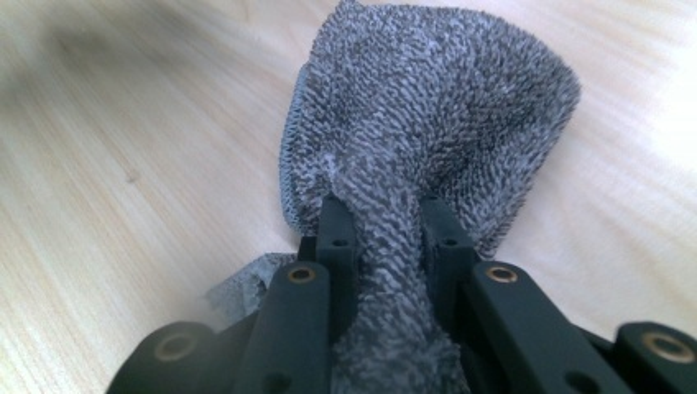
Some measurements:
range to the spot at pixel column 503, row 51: 9.7 centimetres
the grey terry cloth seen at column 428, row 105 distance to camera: 9.3 centimetres
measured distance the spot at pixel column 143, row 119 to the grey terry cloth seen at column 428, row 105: 12.6 centimetres
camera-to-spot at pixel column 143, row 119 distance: 15.4 centimetres
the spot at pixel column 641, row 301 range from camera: 11.3 centimetres
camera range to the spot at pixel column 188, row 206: 13.6 centimetres
